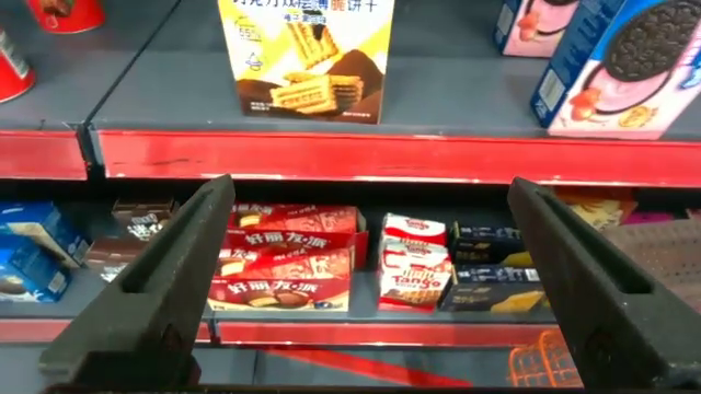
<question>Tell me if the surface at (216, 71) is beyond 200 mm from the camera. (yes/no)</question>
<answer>Yes</answer>
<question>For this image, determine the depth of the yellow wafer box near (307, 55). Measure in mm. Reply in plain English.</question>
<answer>The range from the camera to the yellow wafer box near (307, 55) is 260 mm.</answer>
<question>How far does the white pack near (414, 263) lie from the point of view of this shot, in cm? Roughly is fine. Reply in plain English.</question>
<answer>The camera is separated from the white pack near (414, 263) by 57 cm.</answer>
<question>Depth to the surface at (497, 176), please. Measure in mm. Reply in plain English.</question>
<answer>The range from the camera to the surface at (497, 176) is 317 mm.</answer>
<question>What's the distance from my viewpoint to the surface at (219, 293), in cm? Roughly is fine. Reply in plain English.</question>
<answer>From the viewpoint of this photo, the surface at (219, 293) is 61 cm away.</answer>
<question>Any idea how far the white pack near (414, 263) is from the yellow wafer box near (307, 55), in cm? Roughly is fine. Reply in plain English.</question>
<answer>Straight-line distance, the white pack near (414, 263) to the yellow wafer box near (307, 55): 40 cm.</answer>
